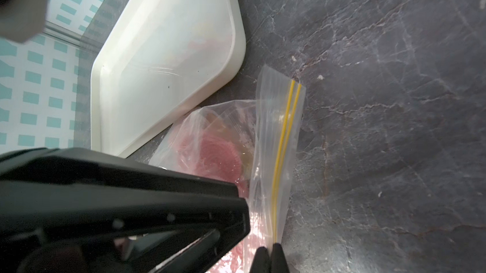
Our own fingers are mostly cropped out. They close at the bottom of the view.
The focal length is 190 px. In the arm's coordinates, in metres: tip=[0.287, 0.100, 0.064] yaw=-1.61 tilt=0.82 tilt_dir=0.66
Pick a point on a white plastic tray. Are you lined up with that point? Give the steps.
White plastic tray: pixel (171, 55)
Going straight down, the gripper lands at: (312, 235)
Gap right in the image ≈ -0.198 m
Gap up in the image ≈ 0.198 m
Image right, in the arm's axes = (cos(yaw), sin(yaw)) = (cos(-1.61), sin(-1.61)) = (-0.039, -0.999)
Image up, in the arm's axes = (-sin(yaw), cos(yaw)) = (0.999, -0.039)
Move = gap right × image right + gap up × image up = -0.198 × (-0.039, -0.999) + 0.198 × (0.999, -0.039) = (0.206, 0.190) m
Target = tip + move = (0.287, 0.100) + (0.206, 0.190) = (0.493, 0.290) m
Distance to move = √(0.206² + 0.190²) = 0.280 m
Lined up (within 0.02 m)? 0.280 ≥ 0.02, so no
